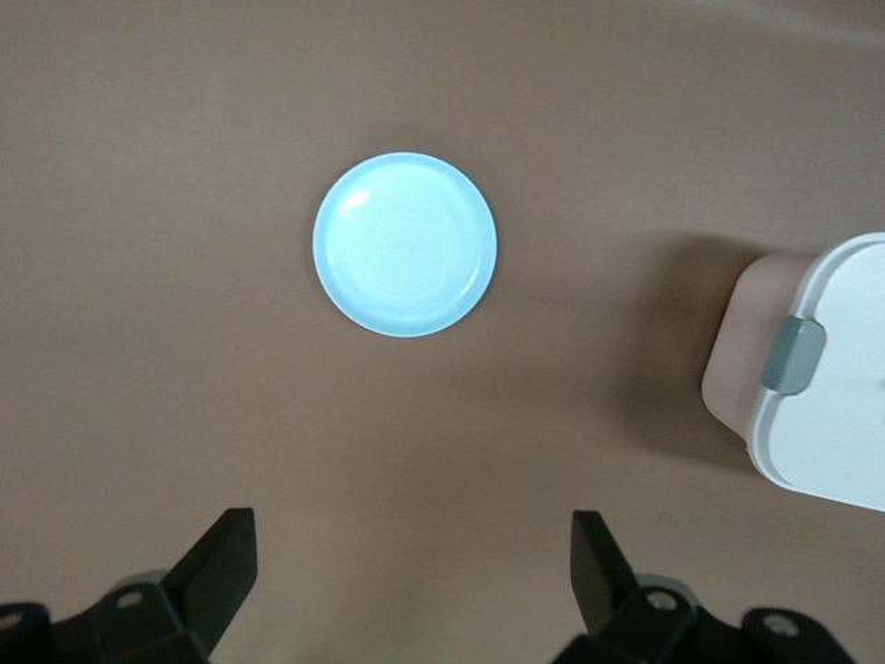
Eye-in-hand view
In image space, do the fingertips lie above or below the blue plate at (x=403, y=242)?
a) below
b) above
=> a
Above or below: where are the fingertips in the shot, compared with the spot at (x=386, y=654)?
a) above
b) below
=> a
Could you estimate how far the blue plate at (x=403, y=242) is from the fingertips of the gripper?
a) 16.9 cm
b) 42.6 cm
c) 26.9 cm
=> b
